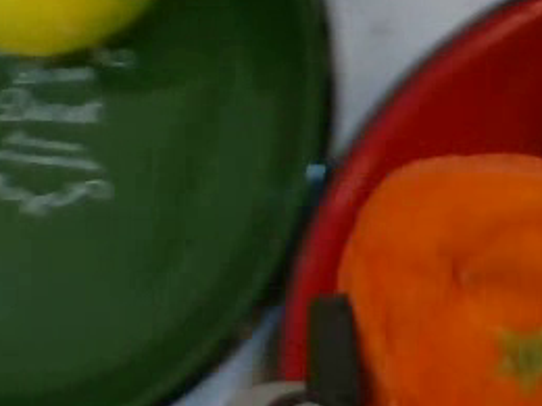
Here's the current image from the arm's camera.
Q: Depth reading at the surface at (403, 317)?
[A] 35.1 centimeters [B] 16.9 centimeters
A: [B]
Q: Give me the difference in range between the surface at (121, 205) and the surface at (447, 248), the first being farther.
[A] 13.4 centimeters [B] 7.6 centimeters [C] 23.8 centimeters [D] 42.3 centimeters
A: [C]
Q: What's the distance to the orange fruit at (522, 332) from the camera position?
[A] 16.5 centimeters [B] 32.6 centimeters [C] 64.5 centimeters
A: [A]
